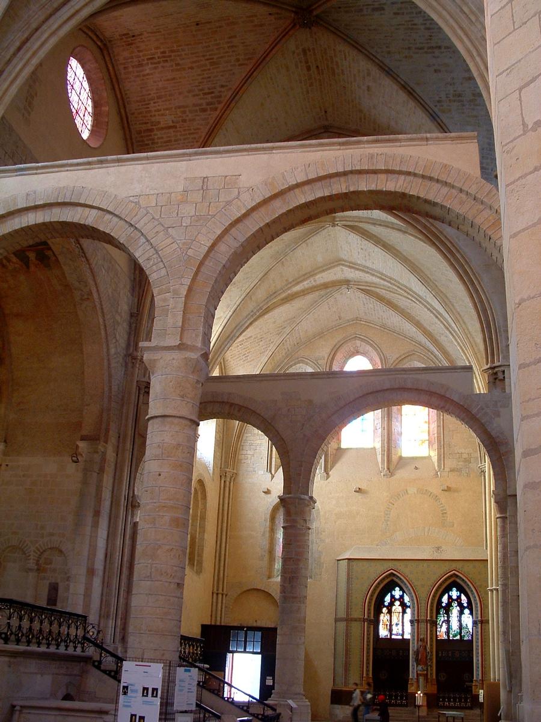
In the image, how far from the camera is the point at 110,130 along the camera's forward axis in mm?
15398

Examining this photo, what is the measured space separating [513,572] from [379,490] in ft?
30.5

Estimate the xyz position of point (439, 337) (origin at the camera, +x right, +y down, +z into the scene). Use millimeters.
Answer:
(4384, -600, 21141)

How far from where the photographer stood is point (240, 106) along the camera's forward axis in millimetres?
16047

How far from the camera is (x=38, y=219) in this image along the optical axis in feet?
32.7

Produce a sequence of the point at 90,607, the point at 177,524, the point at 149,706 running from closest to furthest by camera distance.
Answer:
the point at 149,706
the point at 177,524
the point at 90,607

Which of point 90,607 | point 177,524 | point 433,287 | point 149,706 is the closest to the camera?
point 149,706

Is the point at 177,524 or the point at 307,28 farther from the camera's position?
the point at 307,28

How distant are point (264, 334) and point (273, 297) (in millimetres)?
2198

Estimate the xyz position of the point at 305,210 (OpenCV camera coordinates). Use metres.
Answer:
(0.40, -1.75, 9.53)

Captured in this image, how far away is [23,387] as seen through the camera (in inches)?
564

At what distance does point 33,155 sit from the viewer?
12.5 metres

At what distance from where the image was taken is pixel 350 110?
53.5 ft

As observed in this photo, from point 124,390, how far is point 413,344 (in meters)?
10.5

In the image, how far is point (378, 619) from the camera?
20.0m

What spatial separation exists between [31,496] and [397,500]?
1049 cm

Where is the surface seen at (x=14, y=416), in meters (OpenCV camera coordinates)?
(-4.50, 0.97, 14.32)

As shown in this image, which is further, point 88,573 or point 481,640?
point 481,640

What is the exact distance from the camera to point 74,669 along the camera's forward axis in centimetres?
1008

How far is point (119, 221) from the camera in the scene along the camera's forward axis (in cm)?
967

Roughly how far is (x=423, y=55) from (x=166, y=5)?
182 inches

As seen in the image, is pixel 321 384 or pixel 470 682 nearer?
pixel 321 384

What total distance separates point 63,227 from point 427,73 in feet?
25.8
